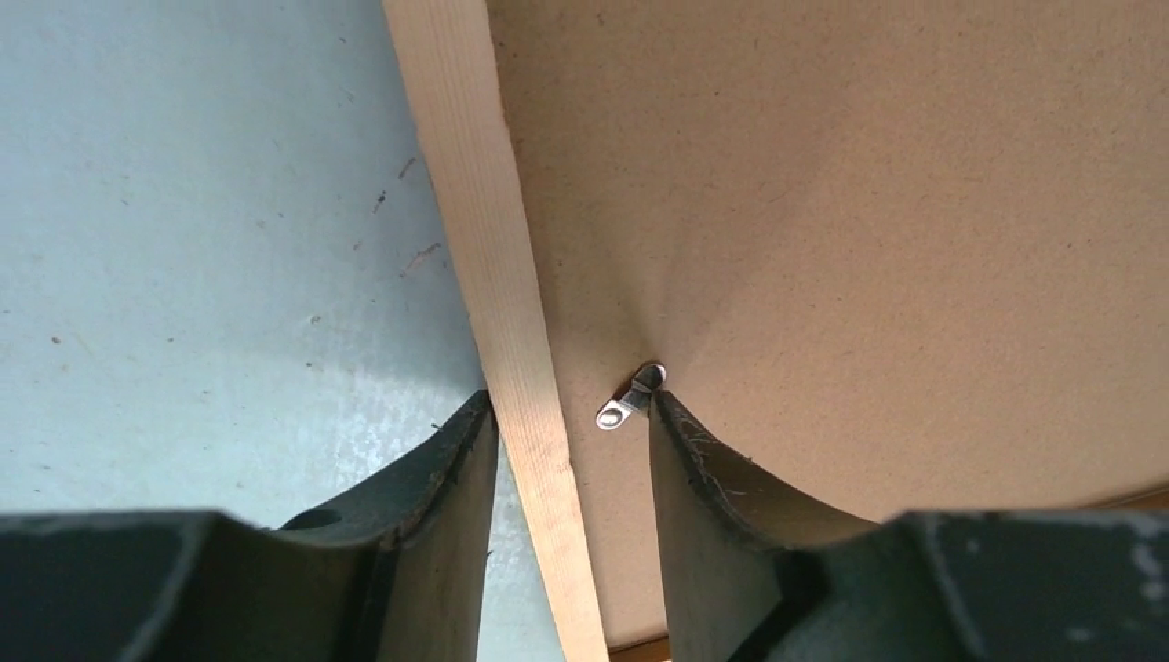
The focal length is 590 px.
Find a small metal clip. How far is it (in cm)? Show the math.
Pixel: (611, 421)
Edges: (605, 429), (663, 368)
Apparent size = √((663 − 605)² + (429 − 368)²) = 84 px
True size ≈ 2.3 cm
Depth = focal length × true size ÷ apparent size = 590 × 2.3 ÷ 84 = 16.2 cm
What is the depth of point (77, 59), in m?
0.094
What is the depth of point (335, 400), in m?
0.142
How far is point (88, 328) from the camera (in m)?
0.119
